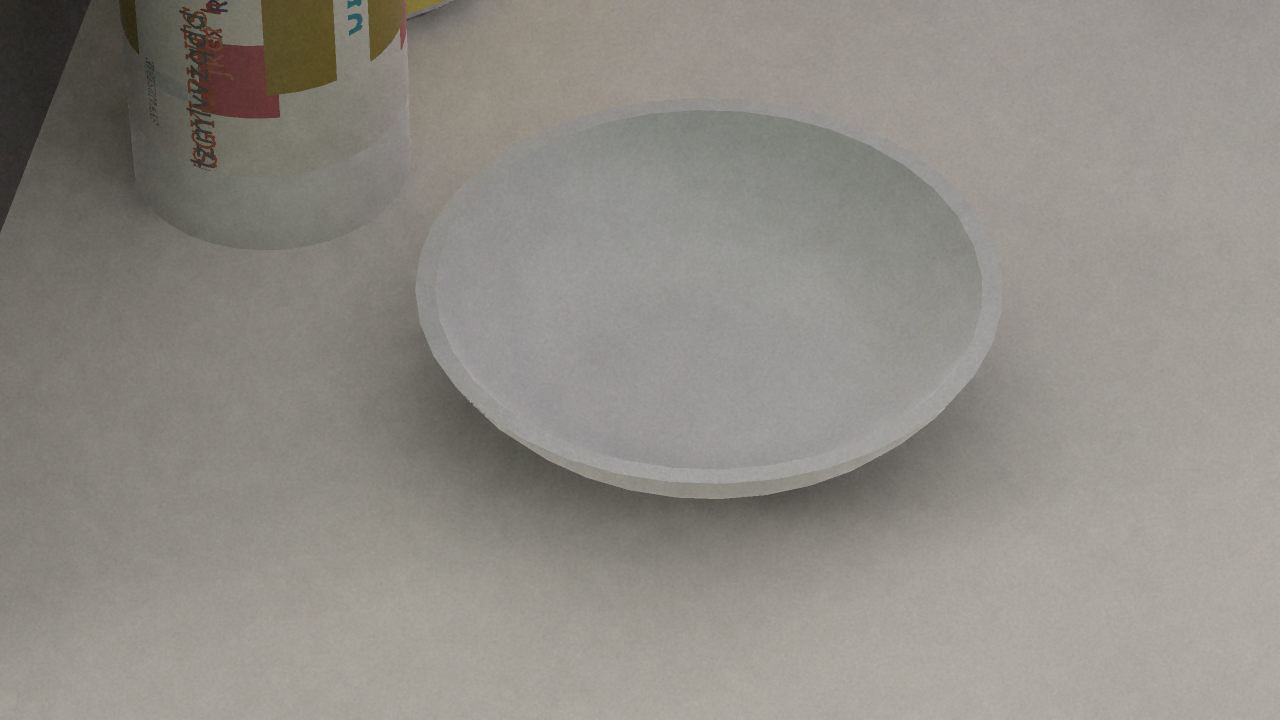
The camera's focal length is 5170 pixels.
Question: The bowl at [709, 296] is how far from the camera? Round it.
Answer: 79 centimetres

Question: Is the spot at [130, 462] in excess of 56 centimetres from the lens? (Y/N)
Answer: Y

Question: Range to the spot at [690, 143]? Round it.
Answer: 80 centimetres

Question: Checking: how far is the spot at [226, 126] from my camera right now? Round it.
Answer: 79 centimetres

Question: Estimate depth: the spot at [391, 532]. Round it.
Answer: 76 centimetres

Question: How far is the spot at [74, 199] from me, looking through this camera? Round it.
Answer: 82 centimetres

